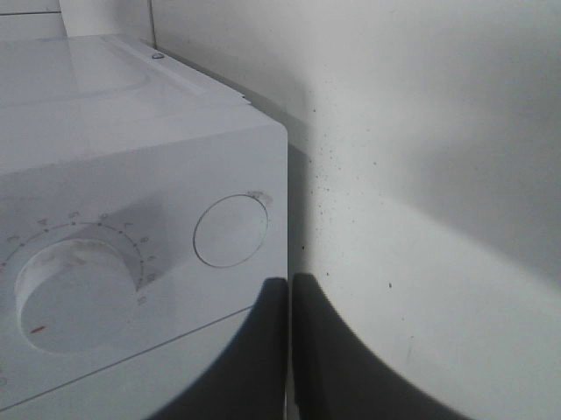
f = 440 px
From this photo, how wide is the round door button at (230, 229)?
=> 3.5 cm
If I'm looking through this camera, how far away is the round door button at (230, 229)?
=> 18.3 cm
